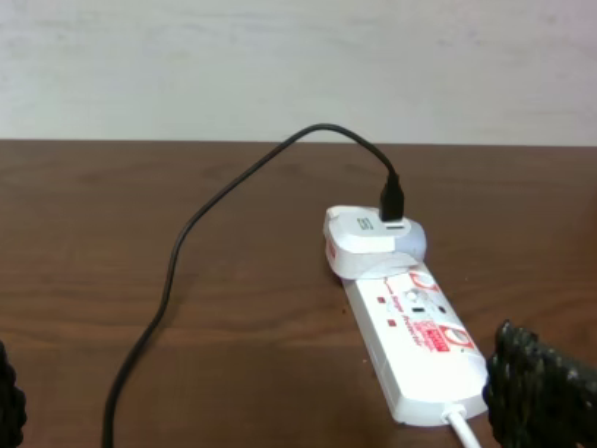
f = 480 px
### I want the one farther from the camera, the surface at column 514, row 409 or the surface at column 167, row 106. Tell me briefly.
the surface at column 167, row 106

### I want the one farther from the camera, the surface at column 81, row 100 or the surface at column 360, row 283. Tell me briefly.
the surface at column 81, row 100

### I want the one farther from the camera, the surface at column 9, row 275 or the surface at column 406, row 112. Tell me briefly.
the surface at column 406, row 112

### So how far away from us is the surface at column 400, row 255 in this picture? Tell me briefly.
Roughly 35.0 cm from the viewpoint.

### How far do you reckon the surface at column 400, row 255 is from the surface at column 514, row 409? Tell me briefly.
Roughly 26.6 cm in a straight line.

